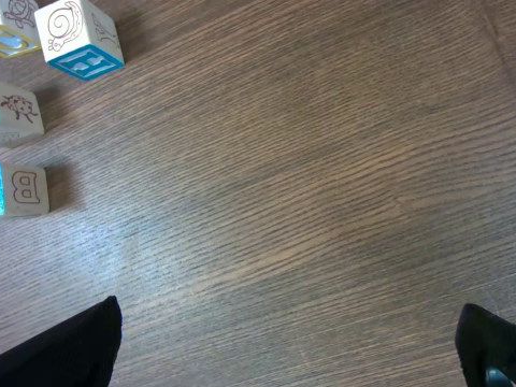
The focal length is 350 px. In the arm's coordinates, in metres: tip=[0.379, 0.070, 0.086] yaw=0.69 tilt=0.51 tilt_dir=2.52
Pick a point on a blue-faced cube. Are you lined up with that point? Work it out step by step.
Blue-faced cube: pixel (79, 36)
Going straight down, the gripper lands at: (315, 266)
Gap right in the picture ≈ -0.127 m
Gap up in the picture ≈ 0.124 m
Picture right, in the arm's axes = (cos(yaw), sin(yaw)) = (cos(0.69), sin(0.69)) = (0.771, 0.637)
Picture up, in the arm's axes = (-sin(yaw), cos(yaw)) = (-0.637, 0.771)
Move = gap right * picture right + gap up * picture up = -0.127 * (0.771, 0.637) + 0.124 * (-0.637, 0.771) = (-0.177, 0.015) m
New position = tip + move = (0.379, 0.070) + (-0.177, 0.015) = (0.202, 0.085) m
Distance to move = sqrt((-0.177)^2 + 0.015^2) = 0.178 m
Lined up (within 0.02 m)? 0.178 >= 0.02, so no
